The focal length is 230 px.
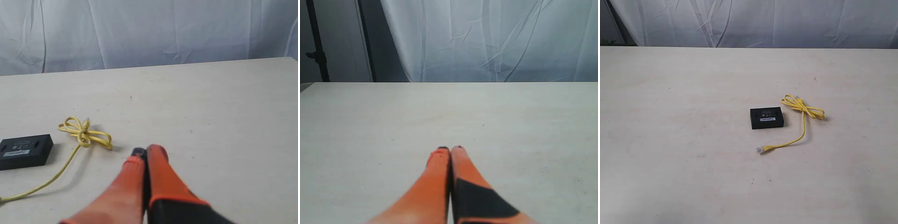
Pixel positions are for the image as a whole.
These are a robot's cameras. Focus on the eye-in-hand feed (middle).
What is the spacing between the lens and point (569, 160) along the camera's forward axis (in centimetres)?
39.8

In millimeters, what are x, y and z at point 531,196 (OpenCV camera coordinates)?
(120, 136, 332)

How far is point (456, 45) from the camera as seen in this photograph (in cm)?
73.1

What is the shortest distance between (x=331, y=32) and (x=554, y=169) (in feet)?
3.40

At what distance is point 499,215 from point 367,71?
1149mm

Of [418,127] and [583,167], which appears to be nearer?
[583,167]

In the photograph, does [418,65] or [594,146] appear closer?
[594,146]

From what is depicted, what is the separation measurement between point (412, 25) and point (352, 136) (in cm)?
39.2

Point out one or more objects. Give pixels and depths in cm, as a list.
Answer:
- white cloth backdrop [486, 37]: 71.9 cm

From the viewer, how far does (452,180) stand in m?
0.10

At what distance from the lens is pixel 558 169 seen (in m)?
0.38

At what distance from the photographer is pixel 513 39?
2.366 ft

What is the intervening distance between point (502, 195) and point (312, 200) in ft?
0.89

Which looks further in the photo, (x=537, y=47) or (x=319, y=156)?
(x=537, y=47)

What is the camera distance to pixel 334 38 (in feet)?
3.42

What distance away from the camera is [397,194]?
336 millimetres

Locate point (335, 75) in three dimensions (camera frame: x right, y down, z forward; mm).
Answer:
(-549, -130, 1127)

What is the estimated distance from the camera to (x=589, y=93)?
0.63m
